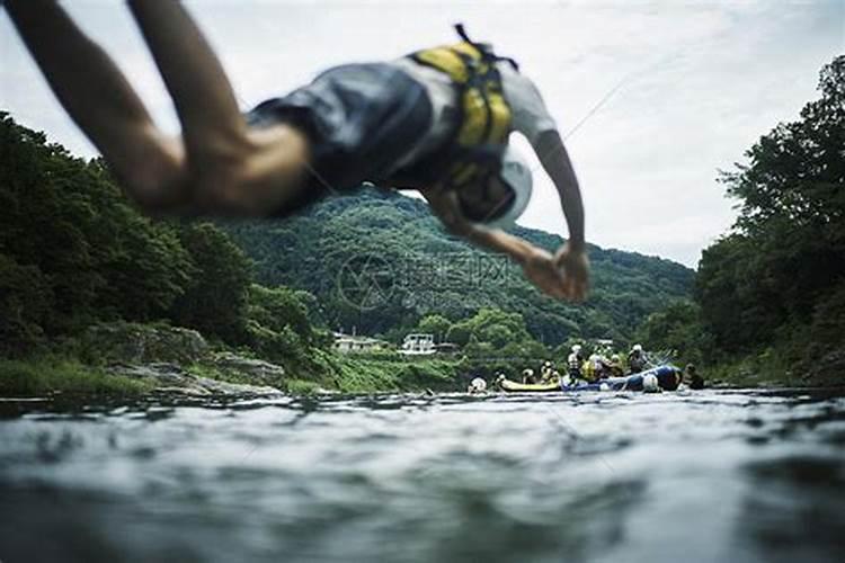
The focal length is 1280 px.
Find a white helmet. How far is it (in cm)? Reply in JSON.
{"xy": [516, 184], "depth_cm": 427.8}
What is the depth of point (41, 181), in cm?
578.7
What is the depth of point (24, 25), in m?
3.50
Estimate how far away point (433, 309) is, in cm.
544.1
